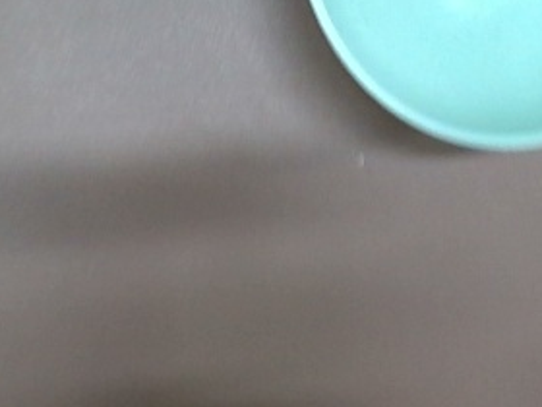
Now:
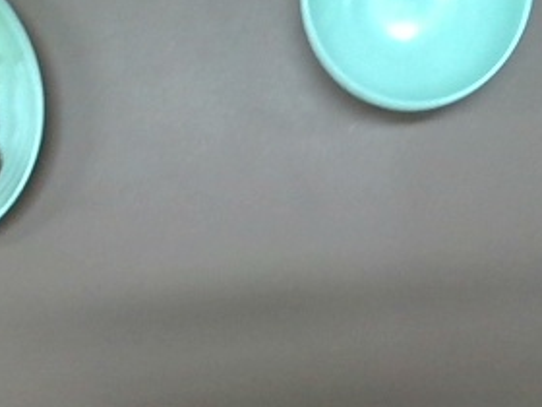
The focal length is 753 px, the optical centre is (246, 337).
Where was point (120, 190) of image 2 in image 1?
out of view
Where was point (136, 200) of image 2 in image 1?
out of view
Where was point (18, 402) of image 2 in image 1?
out of view
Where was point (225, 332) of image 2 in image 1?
out of view
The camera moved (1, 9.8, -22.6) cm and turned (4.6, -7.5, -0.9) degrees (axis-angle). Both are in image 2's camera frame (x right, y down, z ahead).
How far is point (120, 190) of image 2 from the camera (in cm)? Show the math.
Match in image 1: out of view, so can't triangulate
Depth ≈ 52.3 cm
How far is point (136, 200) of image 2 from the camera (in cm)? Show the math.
Match in image 1: out of view, so can't triangulate
Depth ≈ 52.4 cm
